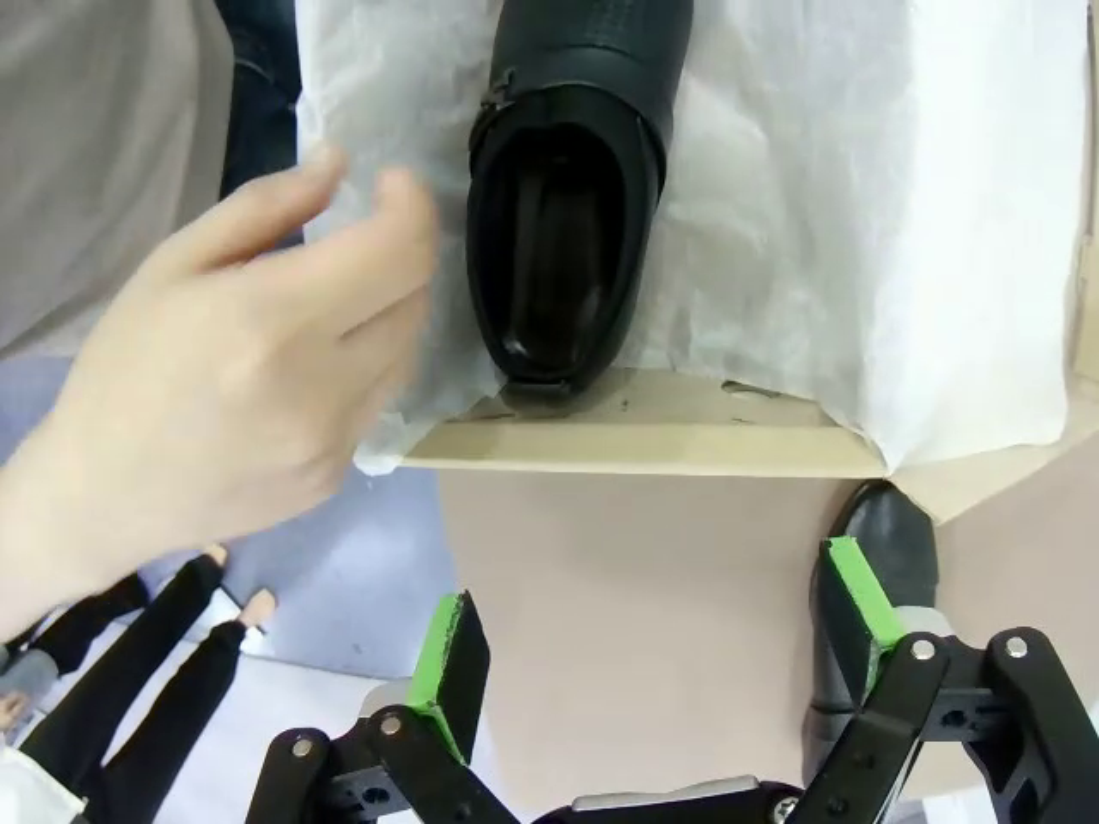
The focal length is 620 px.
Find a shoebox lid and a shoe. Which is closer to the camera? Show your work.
Shoebox lid: pixel (646, 421), depth ≈ 25.5 cm
Shoe: pixel (570, 141), depth ≈ 20.9 cm
Compare the depths: 20.9 < 25.5
Answer: shoe
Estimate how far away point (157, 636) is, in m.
1.41
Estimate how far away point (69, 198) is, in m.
0.27
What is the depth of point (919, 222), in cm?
17.7
